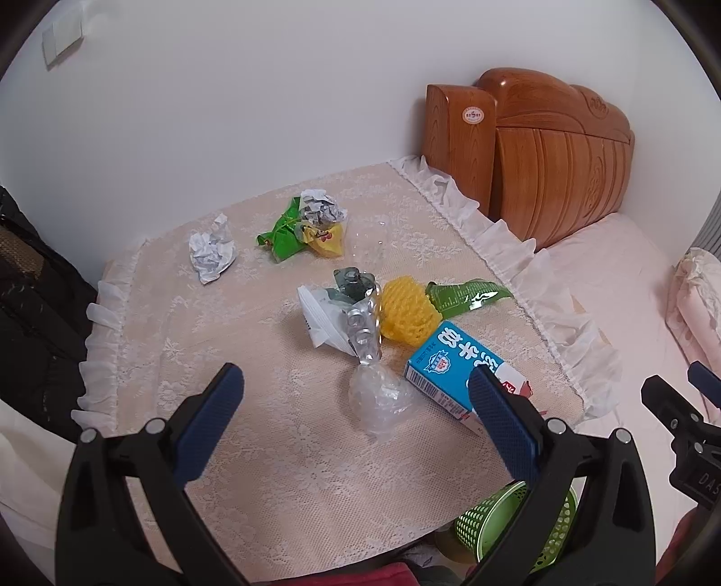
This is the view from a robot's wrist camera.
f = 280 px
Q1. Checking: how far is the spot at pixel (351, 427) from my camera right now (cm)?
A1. 24.7

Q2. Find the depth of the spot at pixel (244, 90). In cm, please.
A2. 34.4

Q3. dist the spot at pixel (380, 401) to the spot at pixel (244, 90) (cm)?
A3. 49.7

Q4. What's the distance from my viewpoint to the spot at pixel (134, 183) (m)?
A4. 0.362

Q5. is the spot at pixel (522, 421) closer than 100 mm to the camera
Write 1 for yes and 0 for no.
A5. 1

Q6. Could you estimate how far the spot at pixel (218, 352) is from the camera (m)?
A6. 0.304

